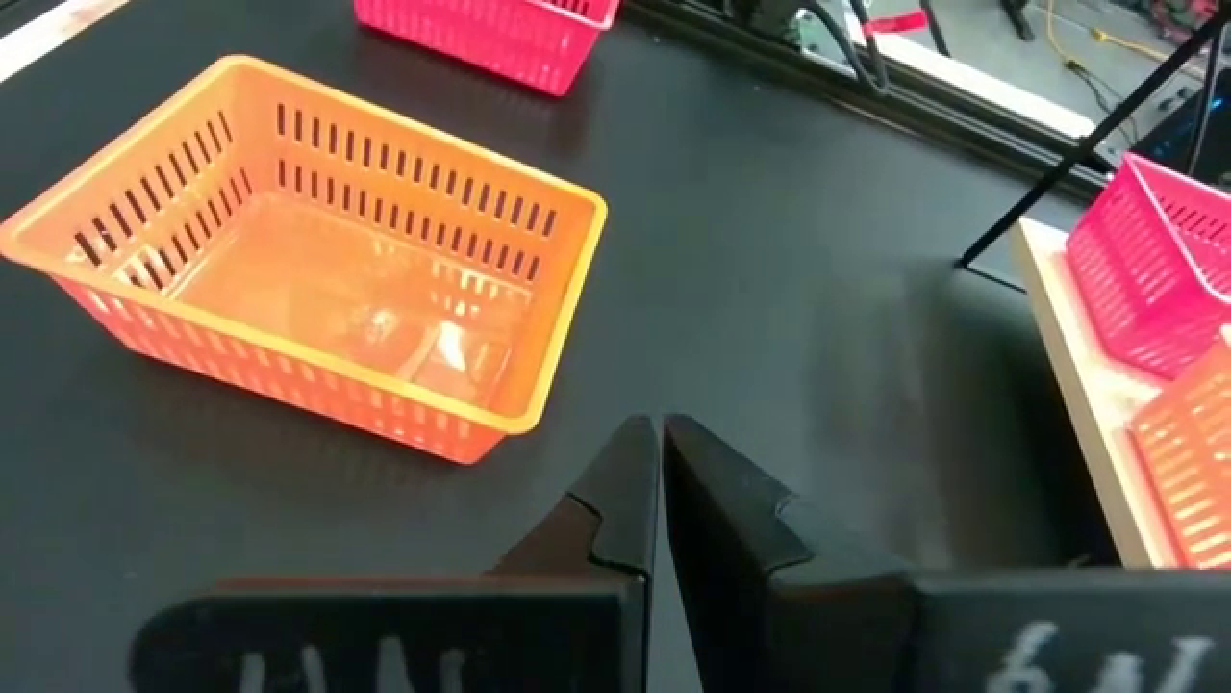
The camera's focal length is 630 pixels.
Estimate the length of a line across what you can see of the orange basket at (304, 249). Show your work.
Physical span ≈ 15.3 cm
Edge pixels: (83, 164), (564, 339)
Span in pixels = √((564 − 83)² + (339 − 164)²) = 512 px
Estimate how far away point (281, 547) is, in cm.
19.6
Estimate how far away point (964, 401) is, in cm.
33.3
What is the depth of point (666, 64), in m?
0.433
